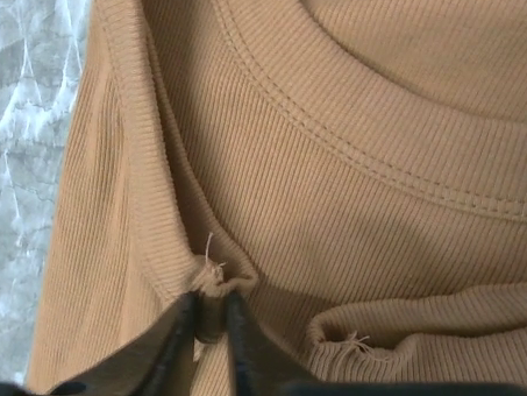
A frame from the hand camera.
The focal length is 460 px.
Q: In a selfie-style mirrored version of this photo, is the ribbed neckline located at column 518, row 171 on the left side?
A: yes
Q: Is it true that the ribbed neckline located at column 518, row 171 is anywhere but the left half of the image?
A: yes
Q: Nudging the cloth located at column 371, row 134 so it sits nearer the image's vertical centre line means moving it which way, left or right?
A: left
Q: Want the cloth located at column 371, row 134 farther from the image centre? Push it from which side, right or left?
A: left
